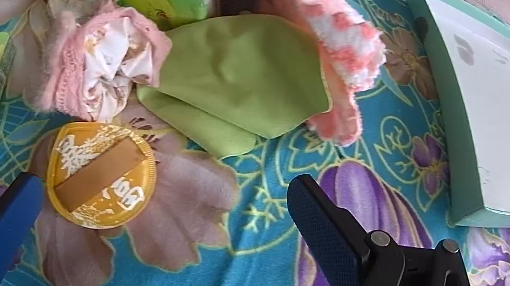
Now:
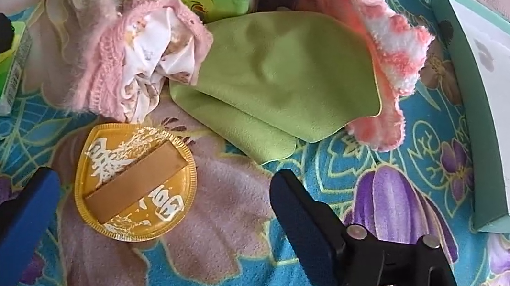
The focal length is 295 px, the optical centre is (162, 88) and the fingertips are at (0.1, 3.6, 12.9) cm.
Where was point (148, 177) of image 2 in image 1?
[110, 169]
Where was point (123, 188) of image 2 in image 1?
[88, 180]
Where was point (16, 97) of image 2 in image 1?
[0, 101]
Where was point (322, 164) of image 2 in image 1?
[282, 159]
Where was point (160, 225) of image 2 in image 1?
[123, 213]
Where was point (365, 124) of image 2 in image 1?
[327, 120]
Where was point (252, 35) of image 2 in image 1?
[210, 38]
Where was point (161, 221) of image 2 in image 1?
[123, 210]
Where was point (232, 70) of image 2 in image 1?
[194, 72]
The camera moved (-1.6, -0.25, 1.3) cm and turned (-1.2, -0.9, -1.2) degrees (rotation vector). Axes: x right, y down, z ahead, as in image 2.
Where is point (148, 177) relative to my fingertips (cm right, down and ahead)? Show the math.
In image 1: (110, 169)
Lens distortion: small
Corrected for the turn = (110, 169) rotated by (1.2, 0.9, 1.2) degrees = (113, 161)
Disparity in x = 113 - 148 = -35 px
Pixels from centre = 113 - 162 = -49 px
Depth = (focal length * move right - pixels from centre * move ahead) / disparity = (295 * (-1.6) - (-49) * 1.3) / (-35) = (-472 - (-63.7)) / (-35) = -408.3 / (-35) = 11.7 cm
Right of the camera = (x - centre x) * depth / focal length = (148 - 162) * 11.7 / 295 = -0.6 cm
Down from the camera = (y - centre y) * depth / focal length = (177 - 88) * 11.7 / 295 = 3.5 cm
From the fingertips = (right, down, depth) - fingertips = (-0.6, 3.5, 11.7) - (0.1, 3.6, 12.9) = (-0.7, -0.1, -1.2) cm
Between the fingers? yes
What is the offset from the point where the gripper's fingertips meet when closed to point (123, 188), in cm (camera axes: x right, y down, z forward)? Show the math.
In image 1: (88, 180)
Lens distortion: too large to triangulate
Depth by eye ~ 11.0 cm
Right of the camera ~ -1.5 cm
Down from the camera ~ 3.9 cm
From the fingertips = (right, down, depth) - fingertips = (-1.5, 3.9, 11.0) - (0.1, 3.6, 12.9) = (-1.6, 0.3, -1.9) cm
Between the fingers? yes
